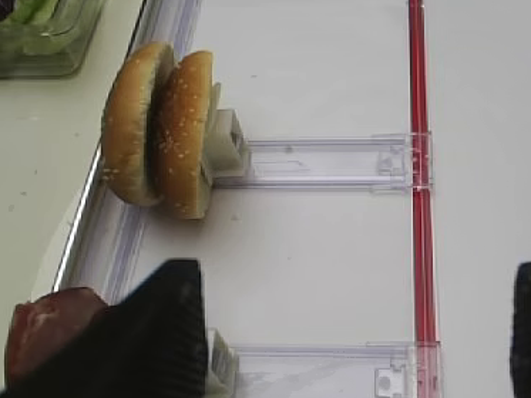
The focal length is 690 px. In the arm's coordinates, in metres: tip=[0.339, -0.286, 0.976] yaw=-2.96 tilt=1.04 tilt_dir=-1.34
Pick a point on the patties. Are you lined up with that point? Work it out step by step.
Patties: at (44, 330)
Going straight down, the gripper lands: below the picture
Gap right in the picture ≈ -0.148 m
Gap up in the picture ≈ 0.067 m
Picture right, in the arm's axes = (cos(yaw), sin(yaw)) = (cos(-2.96), sin(-2.96)) = (-0.984, -0.181)
Picture up, in the arm's axes = (-sin(yaw), cos(yaw)) = (0.181, -0.984)
Move = gap right * picture right + gap up * picture up = -0.148 * (-0.984, -0.181) + 0.067 * (0.181, -0.984) = (0.158, -0.039) m
Target = tip + move = (0.339, -0.286) + (0.158, -0.039) = (0.497, -0.325) m
Distance to move = sqrt(0.158^2 + (-0.039)^2) = 0.163 m
Lined up (within 0.02 m)? 0.163 >= 0.02, so no
